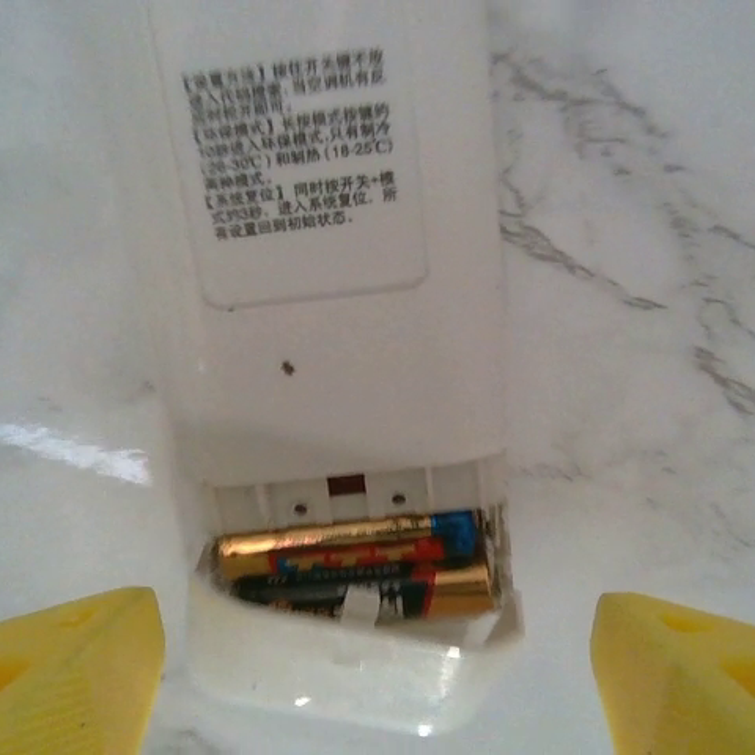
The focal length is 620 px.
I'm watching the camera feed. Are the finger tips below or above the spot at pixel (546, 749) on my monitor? Above
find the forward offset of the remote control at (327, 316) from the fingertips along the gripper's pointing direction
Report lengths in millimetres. 12
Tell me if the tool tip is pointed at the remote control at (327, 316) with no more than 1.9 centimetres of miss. No
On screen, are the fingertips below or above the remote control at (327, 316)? Below
